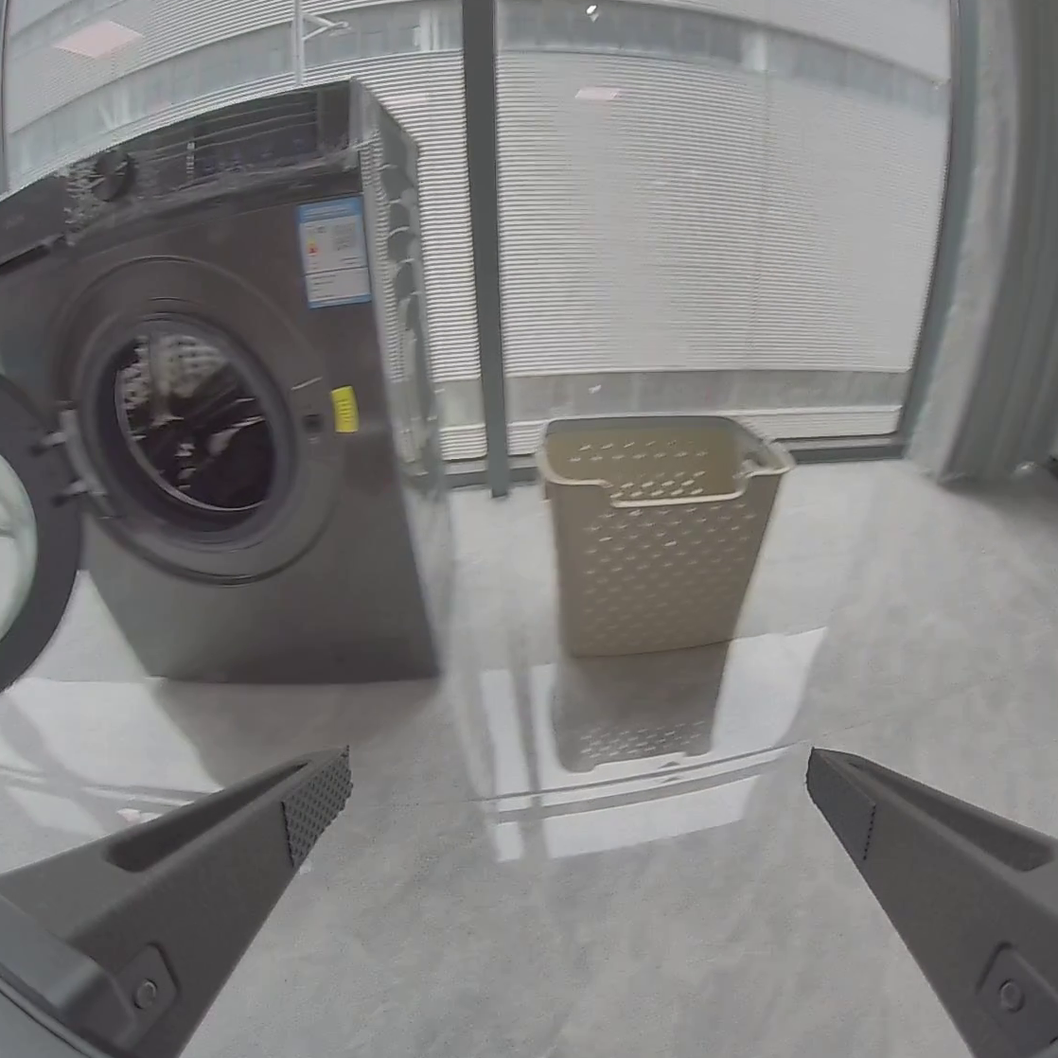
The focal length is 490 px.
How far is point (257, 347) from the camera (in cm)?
48.8
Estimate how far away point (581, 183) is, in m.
1.038
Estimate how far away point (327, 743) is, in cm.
66.9
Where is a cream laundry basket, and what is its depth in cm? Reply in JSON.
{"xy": [662, 505], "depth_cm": 67.2}
